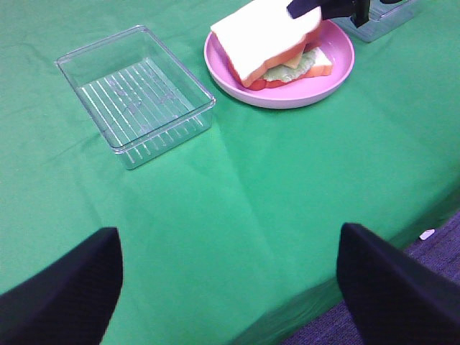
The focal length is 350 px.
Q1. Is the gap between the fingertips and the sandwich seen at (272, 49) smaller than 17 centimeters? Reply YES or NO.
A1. NO

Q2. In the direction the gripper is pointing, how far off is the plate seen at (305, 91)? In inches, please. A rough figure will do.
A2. ~15 inches

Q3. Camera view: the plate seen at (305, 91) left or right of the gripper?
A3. right

